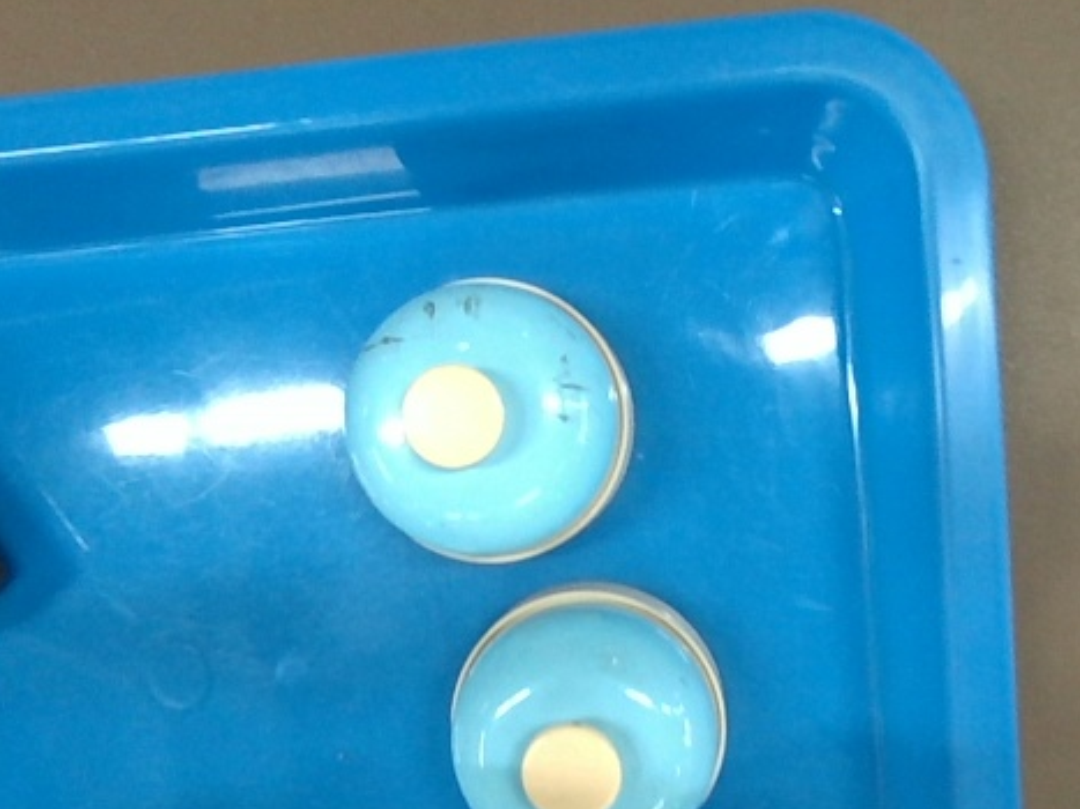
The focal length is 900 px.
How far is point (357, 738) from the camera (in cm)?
22.3
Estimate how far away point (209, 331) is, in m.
0.22
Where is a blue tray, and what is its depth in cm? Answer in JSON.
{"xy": [218, 655], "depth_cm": 22.3}
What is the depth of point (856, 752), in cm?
21.5
